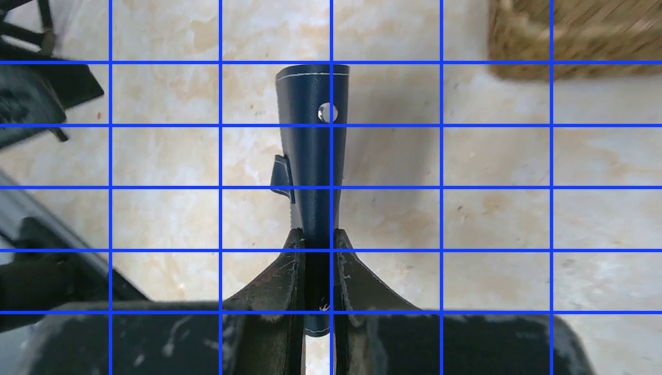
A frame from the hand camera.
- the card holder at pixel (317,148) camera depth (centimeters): 11.4
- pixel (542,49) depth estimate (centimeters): 14.1
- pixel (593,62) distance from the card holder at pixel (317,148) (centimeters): 12.9
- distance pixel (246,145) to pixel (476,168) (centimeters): 17.0
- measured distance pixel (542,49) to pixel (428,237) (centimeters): 11.6
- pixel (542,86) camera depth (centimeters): 18.4
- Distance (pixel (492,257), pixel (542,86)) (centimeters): 10.0
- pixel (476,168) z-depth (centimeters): 19.9
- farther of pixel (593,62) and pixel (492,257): pixel (492,257)
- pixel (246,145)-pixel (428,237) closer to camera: pixel (428,237)
